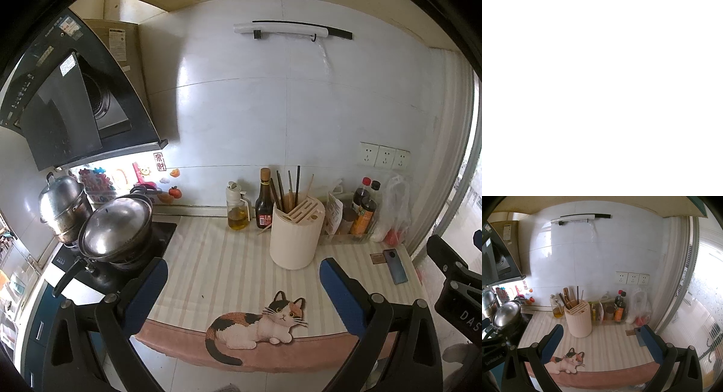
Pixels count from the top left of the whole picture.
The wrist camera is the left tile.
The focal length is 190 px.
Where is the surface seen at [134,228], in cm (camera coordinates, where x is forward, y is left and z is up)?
(54.3, 36.5, -7.0)

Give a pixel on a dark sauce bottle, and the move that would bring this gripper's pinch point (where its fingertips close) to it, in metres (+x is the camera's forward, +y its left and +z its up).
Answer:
(264,205), offset (0.508, -0.078, 0.041)

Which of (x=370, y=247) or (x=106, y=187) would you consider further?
(x=106, y=187)

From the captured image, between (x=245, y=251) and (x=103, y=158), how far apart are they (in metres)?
0.648

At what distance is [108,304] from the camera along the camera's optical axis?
0.204 feet

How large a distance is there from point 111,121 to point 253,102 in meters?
0.452

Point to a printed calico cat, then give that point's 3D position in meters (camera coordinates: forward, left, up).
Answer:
(252, 329), at (0.422, -0.029, -0.332)

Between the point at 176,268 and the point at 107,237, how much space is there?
0.268 m

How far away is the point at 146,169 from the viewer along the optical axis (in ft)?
2.208

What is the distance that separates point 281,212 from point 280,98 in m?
0.331

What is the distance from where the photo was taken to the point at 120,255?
472mm

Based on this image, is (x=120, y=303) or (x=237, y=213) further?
(x=237, y=213)

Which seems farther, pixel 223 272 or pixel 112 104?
pixel 223 272

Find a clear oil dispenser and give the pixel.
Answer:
(238, 208)

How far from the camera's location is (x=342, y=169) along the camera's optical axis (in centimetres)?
58.3

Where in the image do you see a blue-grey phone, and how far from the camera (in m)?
[395,267], 0.488 m

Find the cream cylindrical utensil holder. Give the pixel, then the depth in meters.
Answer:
(297, 238), 0.464 meters

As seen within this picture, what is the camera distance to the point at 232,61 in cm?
39.9

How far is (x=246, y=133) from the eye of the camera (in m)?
0.551

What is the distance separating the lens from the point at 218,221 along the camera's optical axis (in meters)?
0.752

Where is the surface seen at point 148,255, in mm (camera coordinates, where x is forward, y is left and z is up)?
(619, 355, -183)

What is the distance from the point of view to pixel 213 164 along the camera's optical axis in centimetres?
63.7

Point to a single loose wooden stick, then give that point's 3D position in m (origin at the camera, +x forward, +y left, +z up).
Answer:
(265, 231), at (0.701, -0.090, -0.092)
